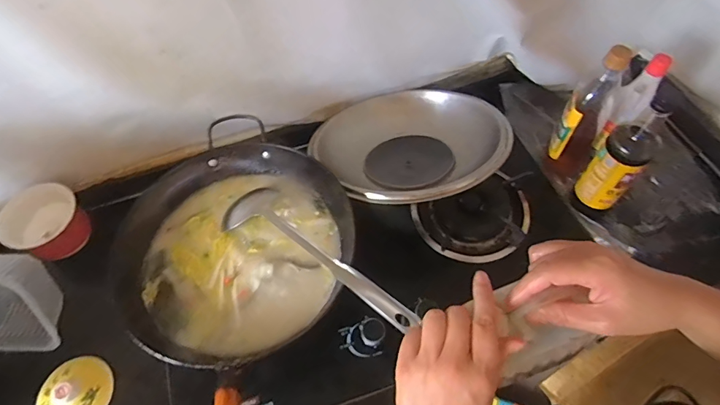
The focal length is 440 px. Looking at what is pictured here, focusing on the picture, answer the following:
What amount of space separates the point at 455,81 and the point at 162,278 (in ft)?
2.25

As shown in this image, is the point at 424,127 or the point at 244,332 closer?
the point at 244,332

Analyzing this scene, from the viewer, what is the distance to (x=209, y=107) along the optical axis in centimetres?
77.0

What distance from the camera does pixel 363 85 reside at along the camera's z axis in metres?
0.86

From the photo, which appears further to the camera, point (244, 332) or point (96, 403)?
point (96, 403)

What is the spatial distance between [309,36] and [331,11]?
0.06 metres

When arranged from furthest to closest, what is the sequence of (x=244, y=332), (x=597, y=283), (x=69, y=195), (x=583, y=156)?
(x=583, y=156) > (x=69, y=195) > (x=244, y=332) > (x=597, y=283)

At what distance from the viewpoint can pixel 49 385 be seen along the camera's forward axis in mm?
674

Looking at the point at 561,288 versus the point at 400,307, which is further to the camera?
the point at 400,307

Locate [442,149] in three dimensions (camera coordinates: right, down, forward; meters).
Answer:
(0.154, -0.098, 0.815)

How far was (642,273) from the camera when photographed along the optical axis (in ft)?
1.08

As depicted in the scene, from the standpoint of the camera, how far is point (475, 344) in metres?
0.33

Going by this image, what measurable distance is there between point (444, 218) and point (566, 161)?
295mm

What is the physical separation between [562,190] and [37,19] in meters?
0.85

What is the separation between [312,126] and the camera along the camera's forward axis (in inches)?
34.28

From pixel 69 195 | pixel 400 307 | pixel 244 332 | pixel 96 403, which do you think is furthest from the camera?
pixel 69 195

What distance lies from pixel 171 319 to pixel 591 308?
1.744ft

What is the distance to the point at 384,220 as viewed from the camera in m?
0.88

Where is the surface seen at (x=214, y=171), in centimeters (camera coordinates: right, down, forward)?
(-24.3, -5.2, 73.1)

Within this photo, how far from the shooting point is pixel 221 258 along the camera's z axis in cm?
66.7

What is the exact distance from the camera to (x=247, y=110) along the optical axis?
0.79 meters

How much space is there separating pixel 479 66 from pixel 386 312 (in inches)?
24.21

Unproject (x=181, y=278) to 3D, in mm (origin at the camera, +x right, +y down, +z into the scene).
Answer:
(-265, 112, 650)
